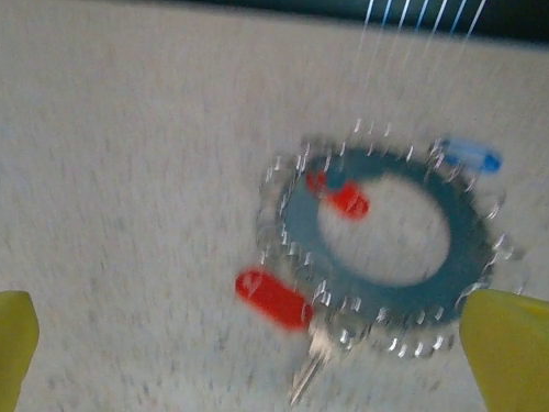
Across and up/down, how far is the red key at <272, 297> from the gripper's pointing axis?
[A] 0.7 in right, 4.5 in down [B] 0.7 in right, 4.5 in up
A
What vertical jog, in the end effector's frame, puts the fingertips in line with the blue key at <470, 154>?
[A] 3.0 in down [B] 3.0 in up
A
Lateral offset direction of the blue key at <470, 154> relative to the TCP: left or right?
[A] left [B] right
B
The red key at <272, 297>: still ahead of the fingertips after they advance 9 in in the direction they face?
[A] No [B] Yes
A
